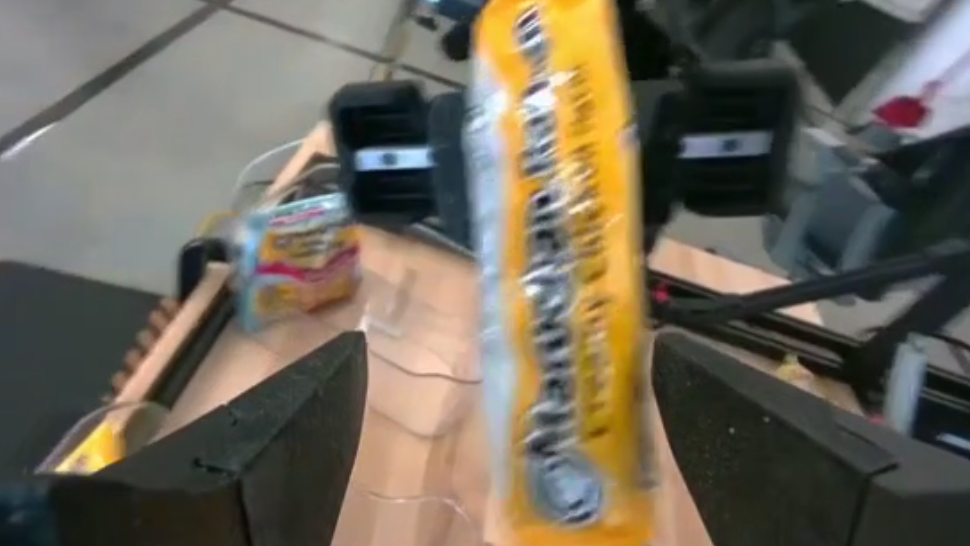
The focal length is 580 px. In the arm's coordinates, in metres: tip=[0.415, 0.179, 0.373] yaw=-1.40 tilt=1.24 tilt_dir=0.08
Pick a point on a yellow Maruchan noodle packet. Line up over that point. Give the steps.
Yellow Maruchan noodle packet: pixel (551, 136)
Spot straight below the gripper: (488, 407)
Error right in the picture: about 0.003 m
Error up in the picture: about 0.039 m
Picture right, in the arm's axes = (cos(yaw), sin(yaw)) = (cos(-1.40), sin(-1.40)) = (0.170, -0.985)
Picture up, in the arm's axes = (-sin(yaw), cos(yaw)) = (0.985, 0.170)
Move = error right * picture right + error up * picture up = 0.003 * (0.170, -0.985) + 0.039 * (0.985, 0.170) = (0.039, 0.004) m
New position = tip + move = (0.415, 0.179) + (0.039, 0.004) = (0.454, 0.183) m
Length of the move = sqrt(0.039^2 + 0.004^2) = 0.039 m
Lined up already (within 0.02 m)? 0.039 >= 0.02, so no
